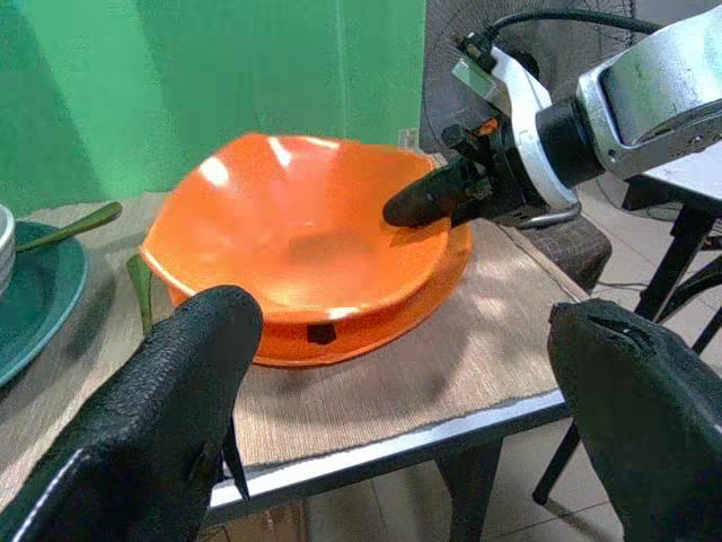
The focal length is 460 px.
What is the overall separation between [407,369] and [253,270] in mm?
131

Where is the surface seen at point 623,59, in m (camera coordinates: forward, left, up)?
(0.209, -0.119, 0.097)

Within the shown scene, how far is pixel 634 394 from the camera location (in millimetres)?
71

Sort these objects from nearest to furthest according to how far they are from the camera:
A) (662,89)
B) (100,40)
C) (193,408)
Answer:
(193,408) → (662,89) → (100,40)

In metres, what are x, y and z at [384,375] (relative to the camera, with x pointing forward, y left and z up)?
(0.264, -0.012, -0.060)

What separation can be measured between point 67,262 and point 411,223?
0.238m

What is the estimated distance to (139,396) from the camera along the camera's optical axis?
0.060 metres

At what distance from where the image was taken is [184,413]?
6.5 cm

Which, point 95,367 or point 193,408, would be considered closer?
point 193,408

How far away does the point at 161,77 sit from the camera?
1.308 ft

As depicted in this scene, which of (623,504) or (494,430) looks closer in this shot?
(623,504)

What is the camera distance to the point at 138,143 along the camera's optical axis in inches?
16.74

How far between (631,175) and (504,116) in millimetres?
73

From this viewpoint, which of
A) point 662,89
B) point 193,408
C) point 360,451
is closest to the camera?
point 193,408

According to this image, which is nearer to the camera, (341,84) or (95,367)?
(95,367)

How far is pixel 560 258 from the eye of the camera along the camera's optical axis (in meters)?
0.804

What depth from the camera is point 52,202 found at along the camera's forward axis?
0.435 meters

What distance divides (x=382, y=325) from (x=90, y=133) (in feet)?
1.072

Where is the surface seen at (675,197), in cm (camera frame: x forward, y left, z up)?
(44.9, -30.6, 7.2)

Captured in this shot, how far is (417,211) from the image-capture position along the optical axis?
0.293 meters

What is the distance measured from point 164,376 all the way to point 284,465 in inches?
7.23

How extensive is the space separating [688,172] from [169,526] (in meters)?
0.546

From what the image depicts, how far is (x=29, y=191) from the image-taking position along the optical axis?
42.4cm
